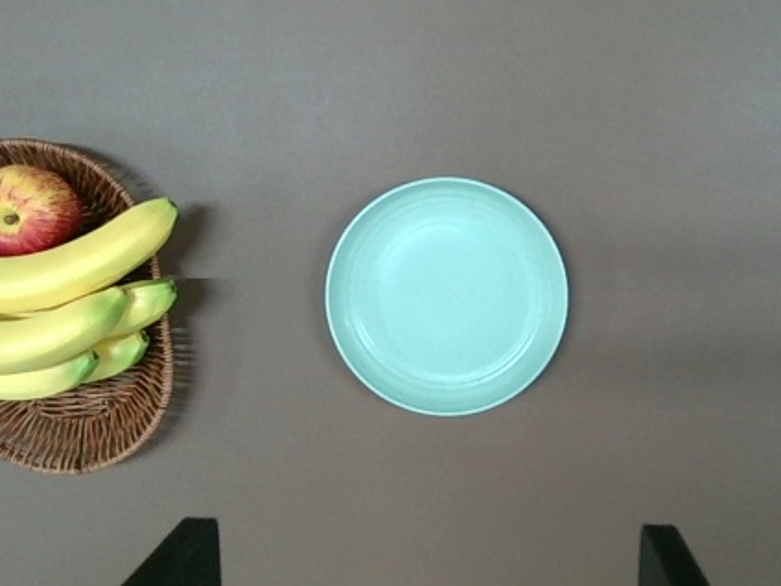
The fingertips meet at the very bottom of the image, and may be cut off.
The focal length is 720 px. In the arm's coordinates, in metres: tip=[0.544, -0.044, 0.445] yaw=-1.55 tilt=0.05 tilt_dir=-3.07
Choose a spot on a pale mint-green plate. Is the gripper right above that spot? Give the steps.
Pale mint-green plate: at (446, 279)
Going straight down, the gripper lands at: (462, 296)
Error right in the image ≈ -0.014 m
Error up in the image ≈ 0.015 m
Image right, in the arm's axes = (cos(yaw), sin(yaw)) = (cos(-1.55), sin(-1.55)) = (0.021, -1.000)
Image up, in the arm's axes = (-sin(yaw), cos(yaw)) = (1.000, 0.021)
Move = error right × image right + error up × image up = -0.014 × (0.021, -1.000) + 0.015 × (1.000, 0.021) = (0.015, 0.014) m
New position = tip + move = (0.544, -0.044) + (0.015, 0.014) = (0.559, -0.030) m
Distance to move = √(0.015² + 0.014²) = 0.021 m
Lined up (within 0.02 m)? 0.021 ≥ 0.02, so no
